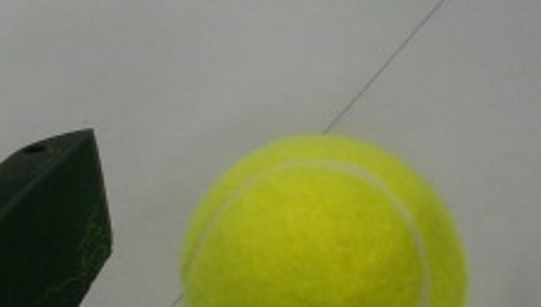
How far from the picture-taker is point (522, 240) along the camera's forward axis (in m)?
0.164

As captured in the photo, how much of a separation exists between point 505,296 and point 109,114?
0.138 meters

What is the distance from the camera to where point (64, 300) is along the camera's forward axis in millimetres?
80

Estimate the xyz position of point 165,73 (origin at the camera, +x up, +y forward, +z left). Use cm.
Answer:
(2.6, 18.0, 3.4)

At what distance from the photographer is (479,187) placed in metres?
0.171

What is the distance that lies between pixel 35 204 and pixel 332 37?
13.6 cm

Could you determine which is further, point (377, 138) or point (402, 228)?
point (377, 138)

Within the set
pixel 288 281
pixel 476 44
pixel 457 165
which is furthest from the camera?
pixel 476 44

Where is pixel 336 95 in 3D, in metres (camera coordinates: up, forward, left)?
(0.020, 0.181, -0.023)

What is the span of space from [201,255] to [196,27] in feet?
0.342

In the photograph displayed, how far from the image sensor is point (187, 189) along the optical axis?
164 mm

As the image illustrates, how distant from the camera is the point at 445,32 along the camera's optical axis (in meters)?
0.195

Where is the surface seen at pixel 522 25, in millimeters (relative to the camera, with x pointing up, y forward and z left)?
(49, 199, -97)

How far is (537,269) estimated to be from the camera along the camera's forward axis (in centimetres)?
16.0

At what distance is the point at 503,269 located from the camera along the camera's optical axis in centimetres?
16.0

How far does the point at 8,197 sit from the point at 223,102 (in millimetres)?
108

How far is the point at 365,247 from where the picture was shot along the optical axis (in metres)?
0.095

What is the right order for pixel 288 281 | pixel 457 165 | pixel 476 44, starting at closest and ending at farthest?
pixel 288 281, pixel 457 165, pixel 476 44

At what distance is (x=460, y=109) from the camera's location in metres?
0.182

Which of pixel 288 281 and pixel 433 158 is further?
pixel 433 158

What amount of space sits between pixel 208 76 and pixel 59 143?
3.71 inches
